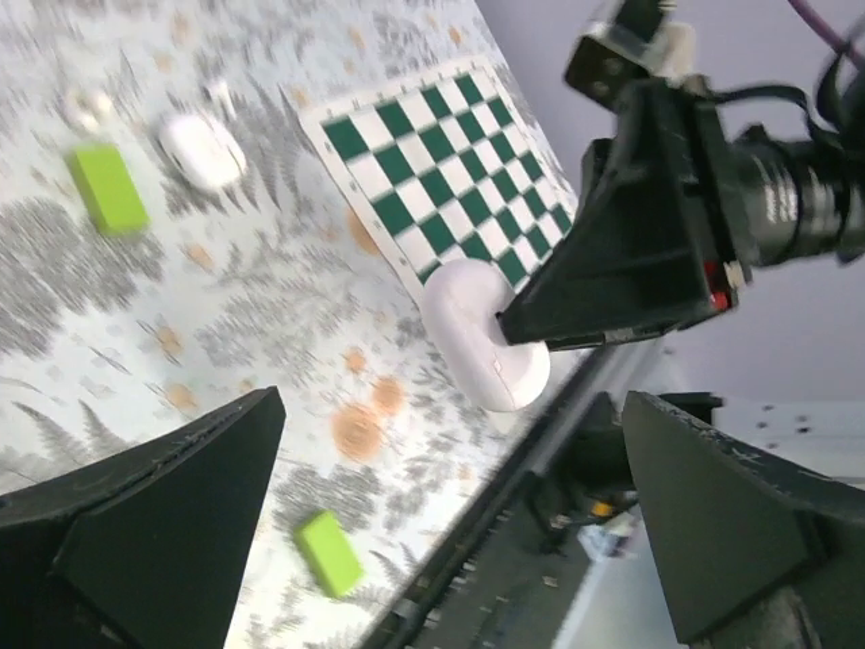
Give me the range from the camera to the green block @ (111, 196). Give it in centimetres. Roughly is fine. About 33 cm.
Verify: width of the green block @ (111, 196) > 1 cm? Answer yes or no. Yes.
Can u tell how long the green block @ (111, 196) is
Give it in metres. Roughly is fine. About 0.06 m.
